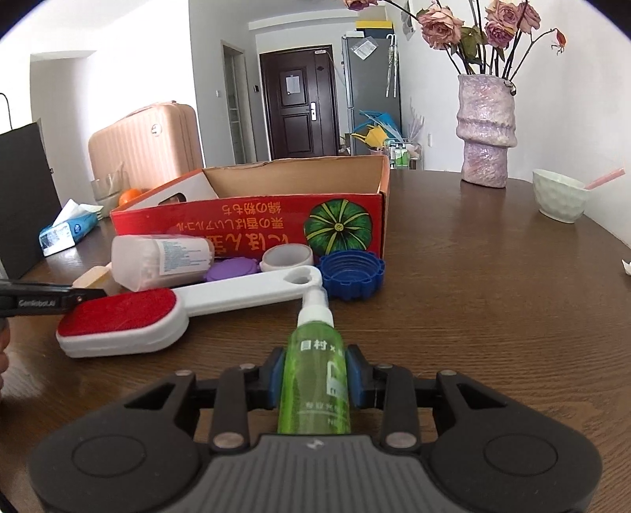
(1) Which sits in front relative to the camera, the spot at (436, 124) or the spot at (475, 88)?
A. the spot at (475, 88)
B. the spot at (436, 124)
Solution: A. the spot at (475, 88)
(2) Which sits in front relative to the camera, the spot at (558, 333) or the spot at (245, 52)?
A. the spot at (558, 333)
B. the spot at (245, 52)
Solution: A. the spot at (558, 333)
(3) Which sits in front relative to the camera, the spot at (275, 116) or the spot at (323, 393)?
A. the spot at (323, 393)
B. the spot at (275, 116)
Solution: A. the spot at (323, 393)
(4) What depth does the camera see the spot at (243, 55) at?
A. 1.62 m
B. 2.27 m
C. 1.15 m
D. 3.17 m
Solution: D. 3.17 m
